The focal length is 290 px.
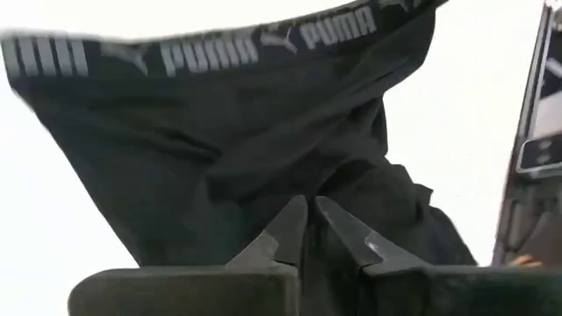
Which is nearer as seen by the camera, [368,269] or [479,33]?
[368,269]

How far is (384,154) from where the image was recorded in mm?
253

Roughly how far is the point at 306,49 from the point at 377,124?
9.5 centimetres

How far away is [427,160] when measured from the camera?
270 mm

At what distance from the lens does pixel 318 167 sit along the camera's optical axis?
0.223 meters

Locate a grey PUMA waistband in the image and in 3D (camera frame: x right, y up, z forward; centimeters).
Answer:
(262, 48), at (-1.8, 9.9, 24.9)

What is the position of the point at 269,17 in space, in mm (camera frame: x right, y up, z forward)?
(-13, 134, 263)

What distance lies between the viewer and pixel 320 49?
26.5 cm

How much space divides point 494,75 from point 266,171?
1.046 feet

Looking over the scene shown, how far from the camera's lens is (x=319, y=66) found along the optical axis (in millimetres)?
259

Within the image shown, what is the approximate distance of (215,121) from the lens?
0.217 meters

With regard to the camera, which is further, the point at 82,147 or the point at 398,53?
the point at 398,53

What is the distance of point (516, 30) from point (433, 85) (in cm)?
20.2

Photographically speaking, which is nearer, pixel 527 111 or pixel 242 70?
pixel 242 70

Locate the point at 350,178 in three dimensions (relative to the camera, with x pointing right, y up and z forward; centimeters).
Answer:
(5.4, -1.4, 22.9)

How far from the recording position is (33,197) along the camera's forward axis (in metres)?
0.169

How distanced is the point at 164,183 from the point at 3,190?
0.292 ft

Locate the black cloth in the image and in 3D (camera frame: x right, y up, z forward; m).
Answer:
(302, 183), at (0.015, -0.018, 0.218)

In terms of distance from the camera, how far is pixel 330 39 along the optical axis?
26.9 centimetres
